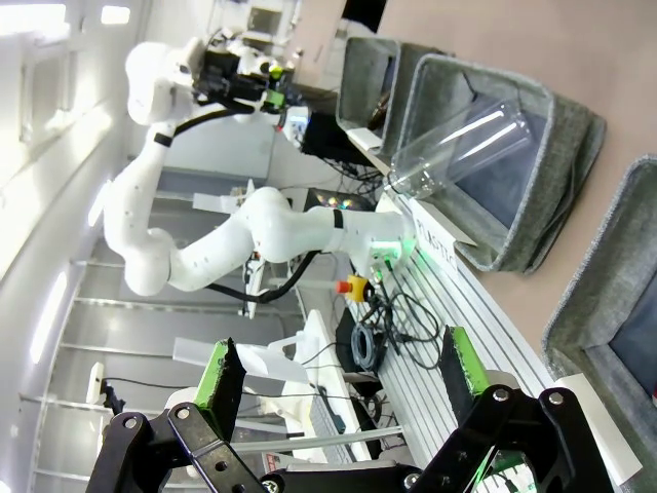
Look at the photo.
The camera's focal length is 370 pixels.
Comparing pixel 463,53 and pixel 590,114, the more distant object is pixel 463,53.
From where the picture was taken, pixel 469,287 is about 73.8 cm away.
The distance of pixel 590,114 from pixel 89,42 is about 389.3 cm.
The estimated depth of pixel 35,444 from the camera is 203.5 cm.
